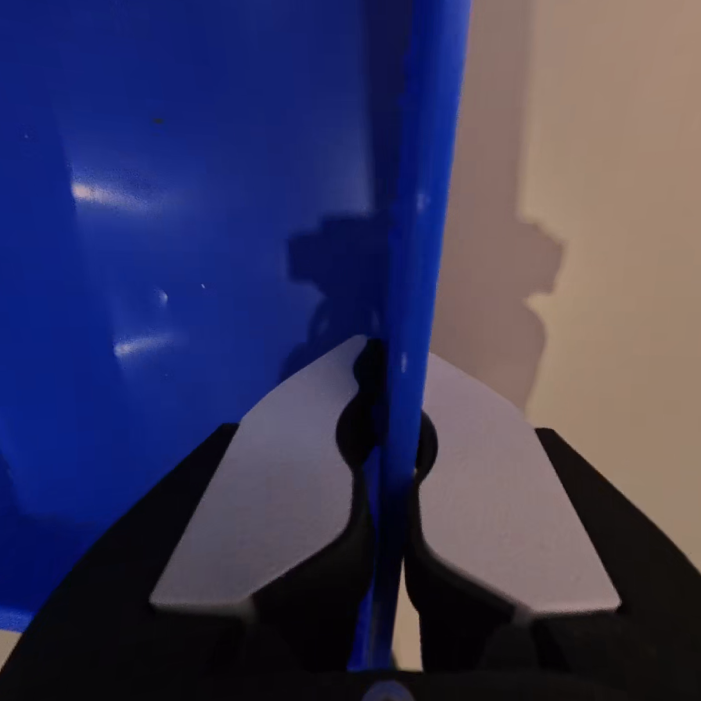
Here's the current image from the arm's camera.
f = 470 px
Going straight from the surface at (x=188, y=100) to the empty blue bin seen at (x=123, y=142) covers 0.028 m.
In camera coordinates, the empty blue bin seen at (x=123, y=142) has a depth of 0.173 m.
The range from the camera to the surface at (x=392, y=121) is 0.149 m.
From the lens, the surface at (x=112, y=387) is about 0.209 m away.
The 3D distance between the surface at (x=255, y=399) and the surface at (x=112, y=387) comes to 0.063 m.
The distance from the camera to the surface at (x=255, y=399) is 0.197 m.
Looking at the surface at (x=188, y=100) and the surface at (x=36, y=604), what sits nearer the lens is the surface at (x=188, y=100).
The z-distance from the camera to the surface at (x=370, y=88) is 0.148 m.
